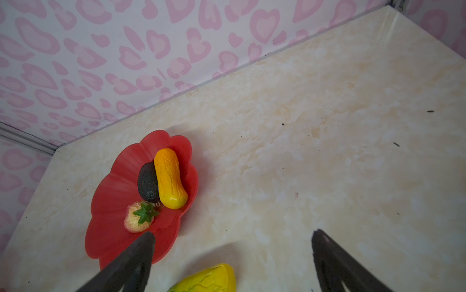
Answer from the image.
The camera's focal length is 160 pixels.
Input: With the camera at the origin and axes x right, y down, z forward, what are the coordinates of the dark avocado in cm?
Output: -16.0, 6.9, 31.4
